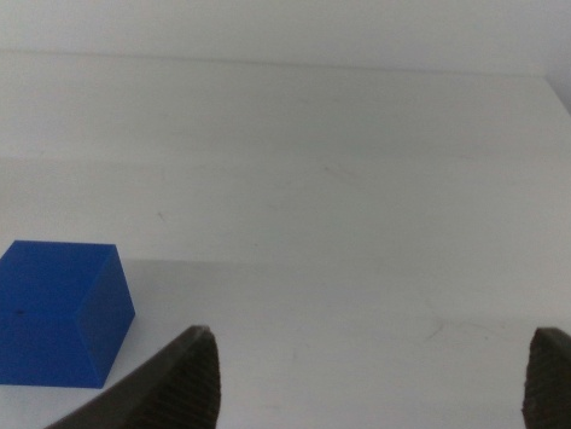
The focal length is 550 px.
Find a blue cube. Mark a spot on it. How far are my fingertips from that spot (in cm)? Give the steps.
Where the fingertips would meet: at (377, 362), depth ≈ 11.9 cm
Blue cube: at (47, 313), depth ≈ 24.0 cm
Forward = object depth - fingertip depth = 24.0 - 11.9 = 12.1 cm
Right of the fingertips ≈ -13.7 cm
Down from the fingertips ≈ 1.1 cm
Total distance = sqrt(forward^2 + right^2 + down^2) = sqrt(12.1^2 + (-13.7)^2 + 1.1^2) = 18.3 cm
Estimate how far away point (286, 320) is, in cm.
31.1
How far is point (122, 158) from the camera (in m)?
0.44
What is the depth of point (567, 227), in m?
0.39
